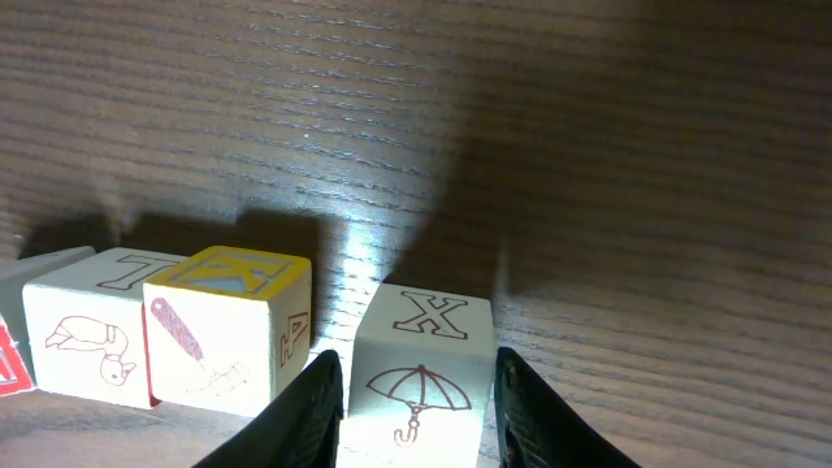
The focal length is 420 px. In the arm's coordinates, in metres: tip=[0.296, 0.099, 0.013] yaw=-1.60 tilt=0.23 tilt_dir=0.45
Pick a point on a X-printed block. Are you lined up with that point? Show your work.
X-printed block: pixel (425, 343)
Spot straight below the gripper: (411, 387)
Error right in the image ≈ 0.004 m
Error up in the image ≈ 0.013 m
Image right, in the arm's axes = (cos(yaw), sin(yaw)) = (cos(-1.60), sin(-1.60)) = (-0.029, -1.000)
Image up, in the arm's axes = (-sin(yaw), cos(yaw)) = (1.000, -0.029)
Move = error right × image right + error up × image up = 0.004 × (-0.029, -1.000) + 0.013 × (1.000, -0.029) = (0.013, -0.004) m
Goal = tip + move = (0.296, 0.099) + (0.013, -0.004) = (0.309, 0.095) m
Distance to move = √(0.013² + (-0.004)²) = 0.014 m
Lined up (within 0.02 m)? 0.014 < 0.02, so yes
